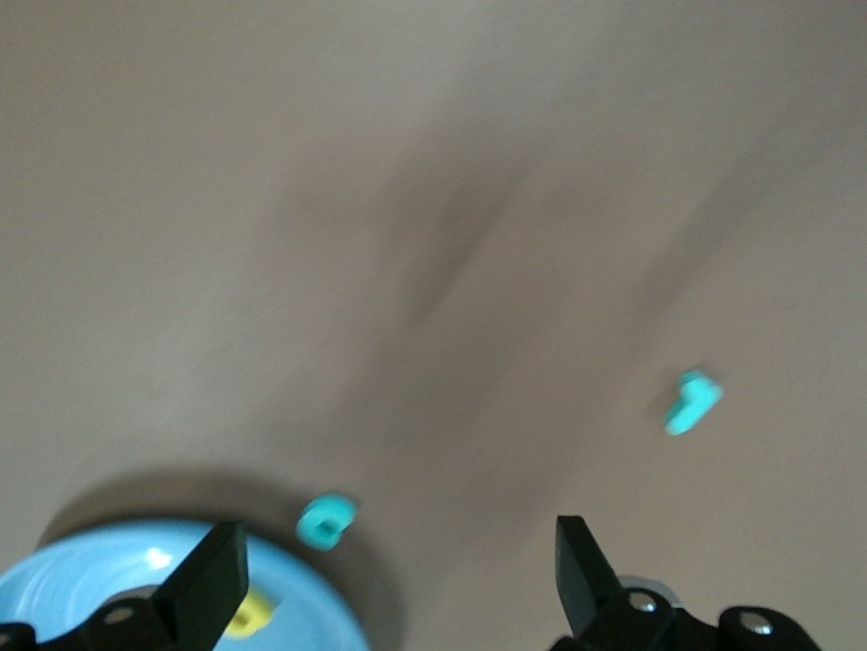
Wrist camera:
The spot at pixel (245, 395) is 0.000 m above the table.
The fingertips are 0.074 m off the table.
